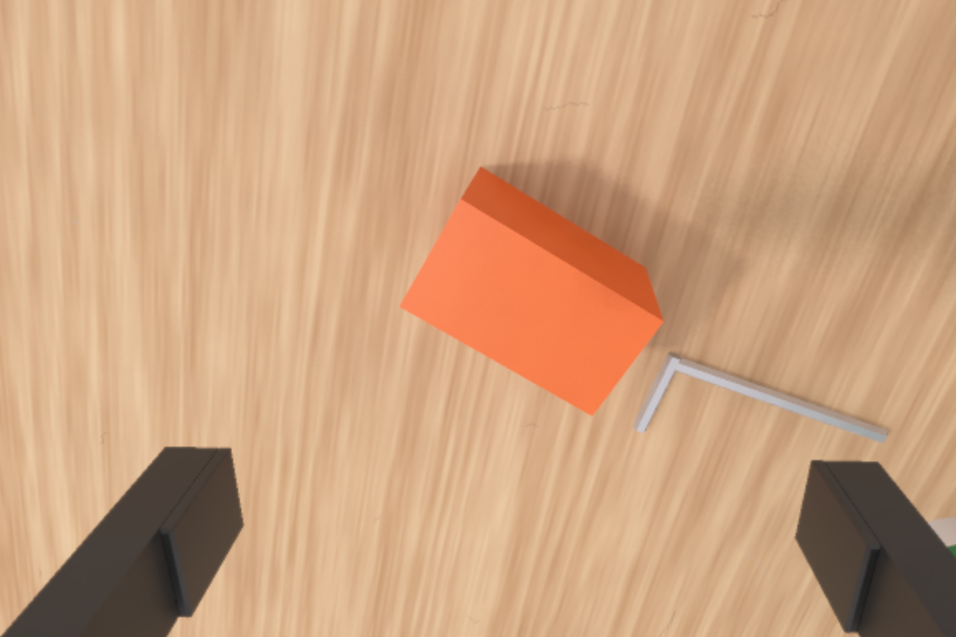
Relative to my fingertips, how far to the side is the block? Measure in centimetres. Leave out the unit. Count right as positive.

+0.4

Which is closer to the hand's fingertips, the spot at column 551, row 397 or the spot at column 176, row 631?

spot at column 551, row 397

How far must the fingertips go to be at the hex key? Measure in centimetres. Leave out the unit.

16.8

